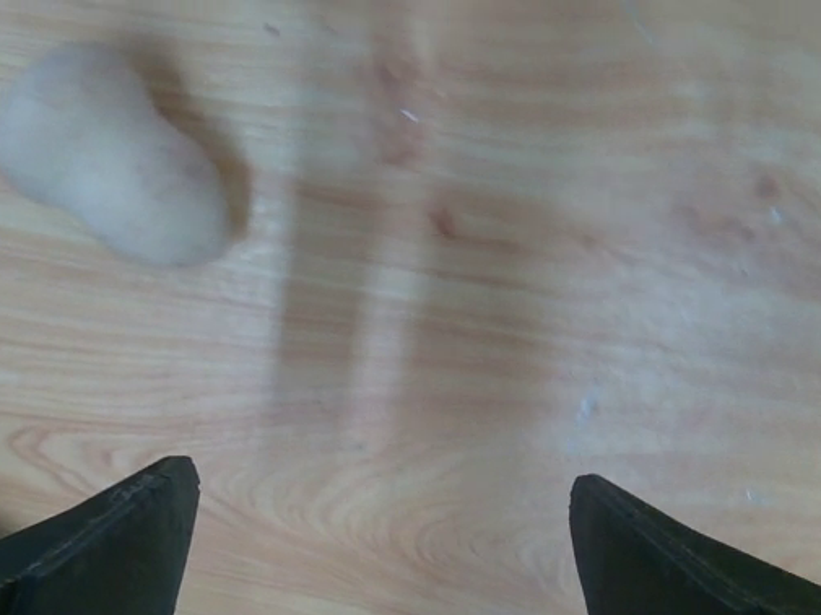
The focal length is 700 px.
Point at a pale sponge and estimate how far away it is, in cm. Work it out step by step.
Position in the image: (96, 158)
Endpoints: (65, 209), (170, 123)
Apparent size = sqrt((170 - 65)^2 + (209 - 123)^2) = 136 px
Real size: about 3.0 cm
Distance = focal length * real size / apparent size = 700 * 3.0 / 136 = 15.4 cm
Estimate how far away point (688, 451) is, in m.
0.194
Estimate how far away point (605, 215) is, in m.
0.174
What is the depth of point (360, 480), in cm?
20.8
